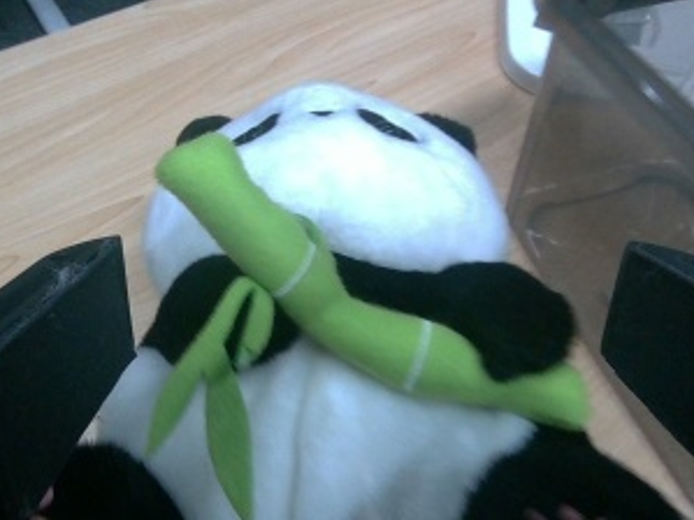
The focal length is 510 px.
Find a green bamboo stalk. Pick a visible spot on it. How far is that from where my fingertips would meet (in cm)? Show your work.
Where the fingertips would meet: at (363, 275), depth ≈ 11.4 cm
Green bamboo stalk: at (340, 312), depth ≈ 12.7 cm
Forward = object depth − fingertip depth = 12.7 − 11.4 = 1.3 cm
Right of the fingertips ≈ -0.5 cm
Down from the fingertips ≈ 1.0 cm
Distance = √(forward² + right² + down²) = √(1.3² + (-0.5)² + 1.0²) = 1.7 cm
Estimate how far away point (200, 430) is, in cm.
12.7
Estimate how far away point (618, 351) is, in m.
0.084
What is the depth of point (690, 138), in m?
0.142
